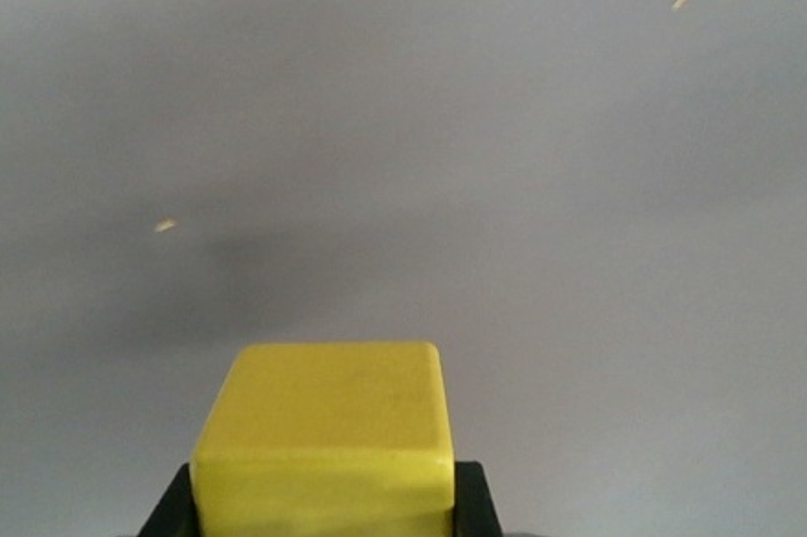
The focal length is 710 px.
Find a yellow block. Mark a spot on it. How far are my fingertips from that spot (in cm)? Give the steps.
Where the fingertips would meet: at (330, 495), depth ≈ 16.4 cm
Yellow block: at (322, 455), depth ≈ 13.3 cm
Forward = object depth - fingertip depth = 13.3 - 16.4 = -3.1 cm
Right of the fingertips ≈ 0.1 cm
Down from the fingertips ≈ -1.9 cm
Distance = √(forward² + right² + down²) = √((-3.1)² + 0.1² + (-1.9)²) = 3.6 cm
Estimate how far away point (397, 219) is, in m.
0.340
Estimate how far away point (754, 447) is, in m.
0.402
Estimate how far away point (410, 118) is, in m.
0.318
